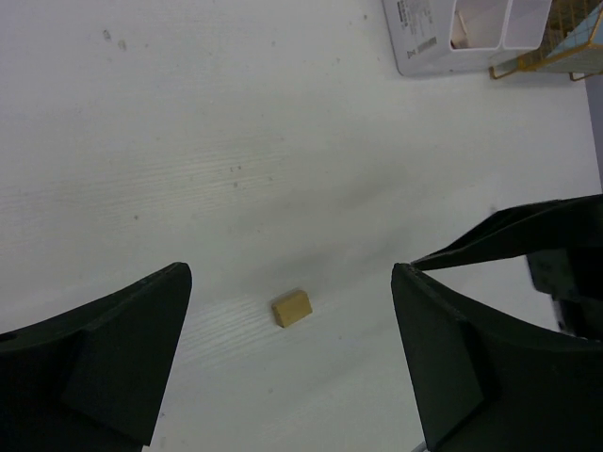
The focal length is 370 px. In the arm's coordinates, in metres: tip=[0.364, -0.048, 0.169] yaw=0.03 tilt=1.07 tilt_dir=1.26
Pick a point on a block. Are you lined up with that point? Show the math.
Block: pixel (293, 309)
Spot straight below the gripper: (187, 268)
Gap right in the image ≈ 0.092 m
Gap up in the image ≈ -0.038 m
Image right, in the arm's axes = (cos(yaw), sin(yaw)) = (cos(0.03), sin(0.03)) = (1.000, 0.030)
Image up, in the arm's axes = (-sin(yaw), cos(yaw)) = (-0.030, 1.000)
Move = gap right × image right + gap up × image up = 0.092 × (1.000, 0.030) + (-0.038) × (-0.030, 1.000) = (0.093, -0.035) m
Goal = tip + move = (0.364, -0.048) + (0.093, -0.035) = (0.457, -0.083) m
Distance to move = √(0.093² + (-0.035)²) = 0.099 m
Lined up (within 0.02 m)? 0.099 ≥ 0.02, so no
